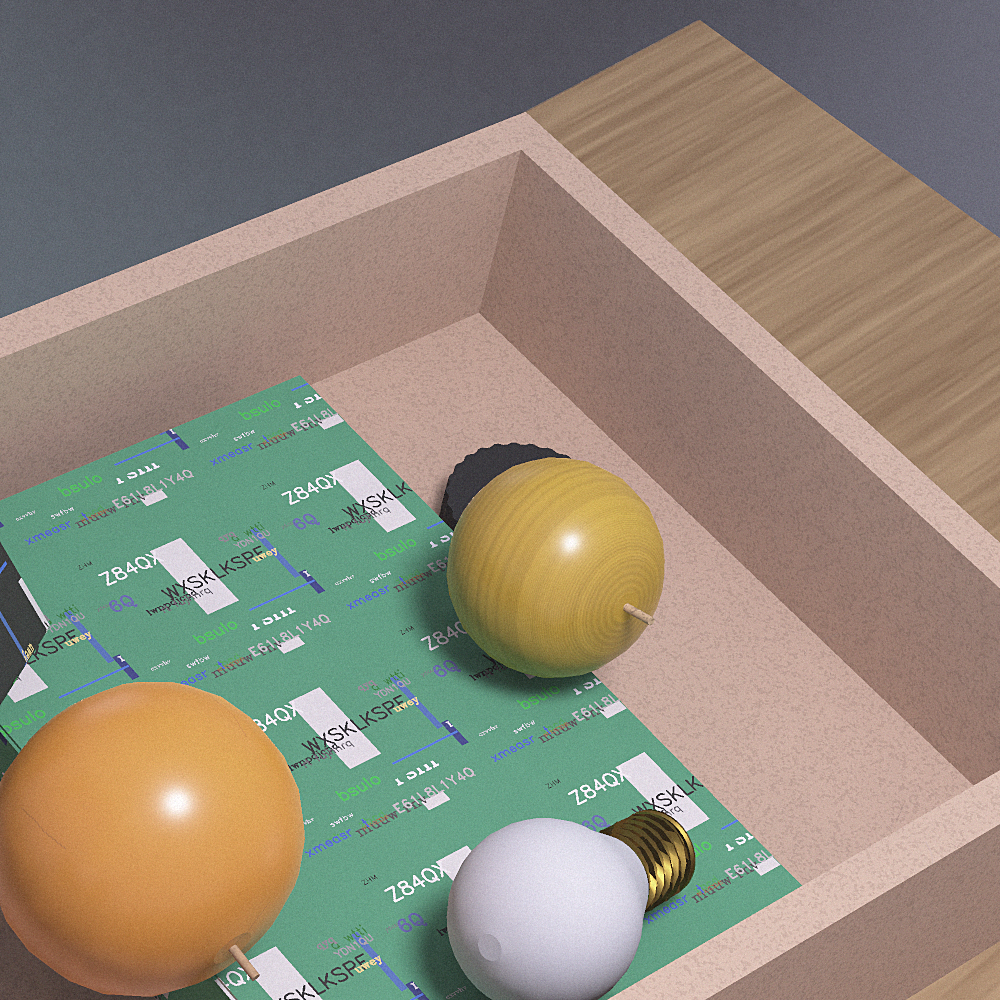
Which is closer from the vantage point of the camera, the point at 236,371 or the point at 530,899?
the point at 530,899

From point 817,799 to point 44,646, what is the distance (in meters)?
0.239

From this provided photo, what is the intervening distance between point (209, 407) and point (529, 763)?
0.182 metres

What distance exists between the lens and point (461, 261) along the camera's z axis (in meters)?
1.209

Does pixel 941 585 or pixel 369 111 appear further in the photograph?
pixel 369 111

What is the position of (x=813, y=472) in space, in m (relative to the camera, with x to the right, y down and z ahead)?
(0.096, -0.008, 1.134)

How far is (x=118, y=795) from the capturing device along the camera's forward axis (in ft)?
3.026

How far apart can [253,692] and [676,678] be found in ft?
0.490

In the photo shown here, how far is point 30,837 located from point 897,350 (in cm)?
44.8

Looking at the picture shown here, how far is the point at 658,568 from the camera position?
1059 mm

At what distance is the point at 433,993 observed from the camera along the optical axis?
39.03 inches

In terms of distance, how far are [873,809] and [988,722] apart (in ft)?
0.143

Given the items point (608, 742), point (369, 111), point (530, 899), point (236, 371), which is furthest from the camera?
point (369, 111)

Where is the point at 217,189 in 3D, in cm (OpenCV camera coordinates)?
(-16.9, -18.6, 220.4)

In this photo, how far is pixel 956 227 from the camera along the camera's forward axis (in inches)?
52.15

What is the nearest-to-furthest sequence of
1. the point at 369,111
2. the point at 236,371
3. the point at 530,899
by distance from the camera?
the point at 530,899 → the point at 236,371 → the point at 369,111

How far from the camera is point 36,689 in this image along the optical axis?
1.040m

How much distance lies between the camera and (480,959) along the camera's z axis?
96.4cm

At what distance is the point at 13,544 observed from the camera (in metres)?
1.077

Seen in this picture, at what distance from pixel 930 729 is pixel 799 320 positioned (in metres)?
0.193

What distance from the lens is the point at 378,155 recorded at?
2.256 m

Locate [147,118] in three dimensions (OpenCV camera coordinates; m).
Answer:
(-0.214, -0.232, 2.238)
